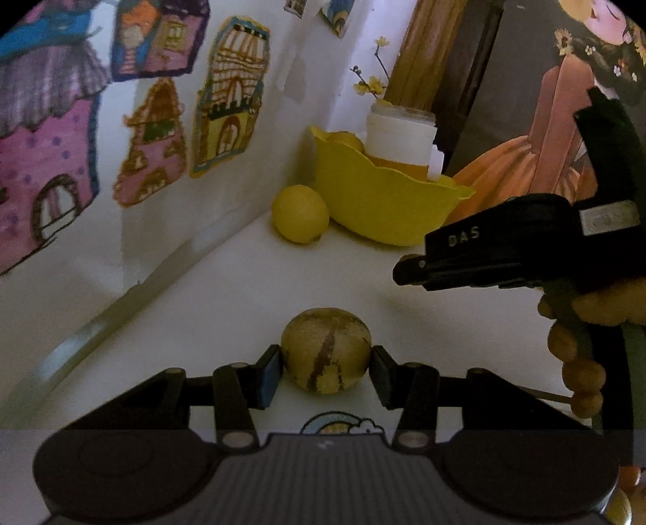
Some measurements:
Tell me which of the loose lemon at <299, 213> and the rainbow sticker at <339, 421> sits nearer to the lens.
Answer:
Between the rainbow sticker at <339, 421> and the loose lemon at <299, 213>, the nearer to the camera turns out to be the rainbow sticker.
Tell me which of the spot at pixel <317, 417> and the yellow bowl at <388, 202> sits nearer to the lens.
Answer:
Between the yellow bowl at <388, 202> and the spot at pixel <317, 417>, the nearer to the camera turns out to be the spot at pixel <317, 417>.
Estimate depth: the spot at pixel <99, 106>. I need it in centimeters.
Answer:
Looking through the camera, the spot at pixel <99, 106> is about 7.2cm away.
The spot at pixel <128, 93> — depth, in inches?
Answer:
The spot at pixel <128, 93> appears at a camera distance of 3.2in.
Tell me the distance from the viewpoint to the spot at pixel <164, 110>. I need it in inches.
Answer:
The spot at pixel <164, 110> sits 4.2in from the camera.
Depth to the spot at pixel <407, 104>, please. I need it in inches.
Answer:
Measured from the camera, the spot at pixel <407, 104> is 15.4in away.
